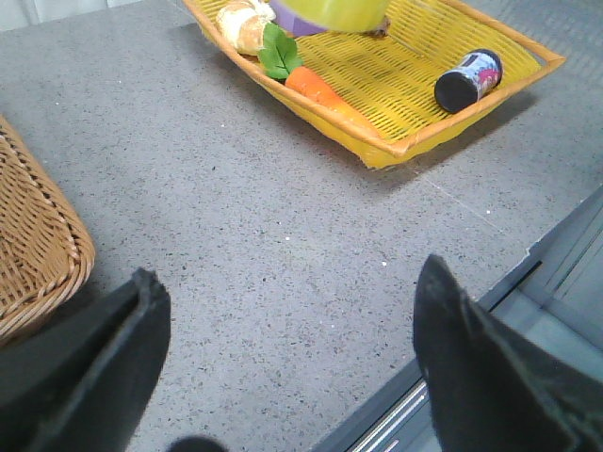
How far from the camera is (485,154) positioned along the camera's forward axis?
0.47m

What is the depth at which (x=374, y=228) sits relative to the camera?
15.48 inches

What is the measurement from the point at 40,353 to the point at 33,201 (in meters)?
0.28

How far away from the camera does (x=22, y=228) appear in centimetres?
32.8

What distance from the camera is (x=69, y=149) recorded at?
44.4 centimetres

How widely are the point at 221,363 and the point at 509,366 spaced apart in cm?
25.3

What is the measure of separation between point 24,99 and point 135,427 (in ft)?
1.67

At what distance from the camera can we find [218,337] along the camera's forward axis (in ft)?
1.03

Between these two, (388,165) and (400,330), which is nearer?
(400,330)

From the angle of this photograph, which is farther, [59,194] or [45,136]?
[45,136]

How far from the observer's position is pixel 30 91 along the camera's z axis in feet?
1.67

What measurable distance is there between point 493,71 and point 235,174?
0.30 metres

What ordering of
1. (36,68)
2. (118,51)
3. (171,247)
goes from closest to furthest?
1. (171,247)
2. (36,68)
3. (118,51)

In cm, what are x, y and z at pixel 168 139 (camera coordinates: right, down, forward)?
(-13.4, -6.5, 46.3)

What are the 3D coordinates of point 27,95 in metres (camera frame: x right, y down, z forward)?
(-0.297, -0.119, 0.504)

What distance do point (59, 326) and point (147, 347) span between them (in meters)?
0.02

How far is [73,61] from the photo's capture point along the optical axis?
56.1cm

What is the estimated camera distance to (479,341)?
83 millimetres

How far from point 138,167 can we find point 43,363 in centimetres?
38.3

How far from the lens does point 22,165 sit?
32.4cm

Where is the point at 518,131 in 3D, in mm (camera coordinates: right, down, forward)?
(236, -80, 507)

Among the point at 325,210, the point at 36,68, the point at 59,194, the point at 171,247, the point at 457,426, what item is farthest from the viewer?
the point at 36,68

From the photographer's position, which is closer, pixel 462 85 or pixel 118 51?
pixel 462 85
